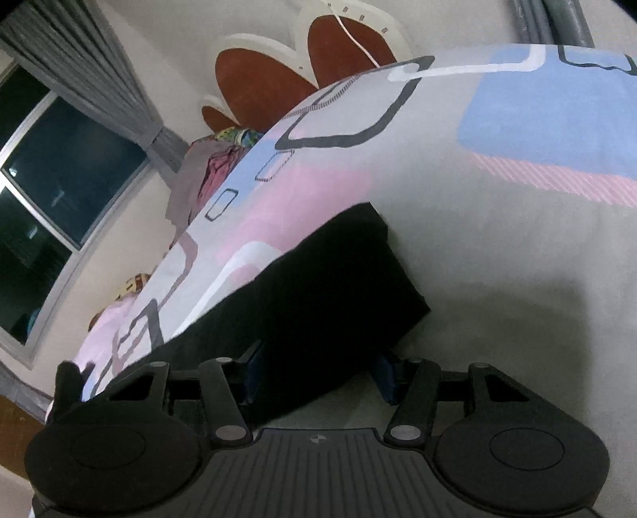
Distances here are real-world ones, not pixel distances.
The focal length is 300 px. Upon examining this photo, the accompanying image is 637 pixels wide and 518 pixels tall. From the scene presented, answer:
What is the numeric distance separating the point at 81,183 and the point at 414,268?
1.95m

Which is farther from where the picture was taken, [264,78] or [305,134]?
[264,78]

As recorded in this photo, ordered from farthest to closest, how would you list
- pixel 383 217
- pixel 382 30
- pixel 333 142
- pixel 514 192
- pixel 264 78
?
pixel 264 78 > pixel 382 30 > pixel 333 142 > pixel 383 217 > pixel 514 192

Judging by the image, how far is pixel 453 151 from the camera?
7.61 inches

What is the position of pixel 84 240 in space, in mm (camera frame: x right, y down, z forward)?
(-1431, -215, 1389)

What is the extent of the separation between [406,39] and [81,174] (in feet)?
5.92

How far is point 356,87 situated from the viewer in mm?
418

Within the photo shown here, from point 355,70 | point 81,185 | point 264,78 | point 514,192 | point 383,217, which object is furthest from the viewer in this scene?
point 81,185

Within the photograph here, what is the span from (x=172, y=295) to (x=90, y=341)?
580mm

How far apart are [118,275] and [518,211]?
1923 mm

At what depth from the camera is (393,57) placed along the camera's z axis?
1.959 ft

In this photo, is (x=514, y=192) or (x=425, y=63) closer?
(x=514, y=192)

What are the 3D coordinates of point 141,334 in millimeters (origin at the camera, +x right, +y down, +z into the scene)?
(-267, 90, 384)

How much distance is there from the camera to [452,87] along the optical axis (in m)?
0.25

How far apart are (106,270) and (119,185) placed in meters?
0.52

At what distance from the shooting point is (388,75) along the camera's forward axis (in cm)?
37.6

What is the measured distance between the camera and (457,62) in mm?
286

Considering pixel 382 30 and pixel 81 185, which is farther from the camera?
pixel 81 185

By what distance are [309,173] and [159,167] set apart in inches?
62.59

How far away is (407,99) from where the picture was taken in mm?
289

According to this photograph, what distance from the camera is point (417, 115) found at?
25.3 cm

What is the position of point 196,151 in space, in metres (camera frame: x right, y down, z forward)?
(-0.610, -0.619, 1.304)

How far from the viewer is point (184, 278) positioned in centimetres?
38.6
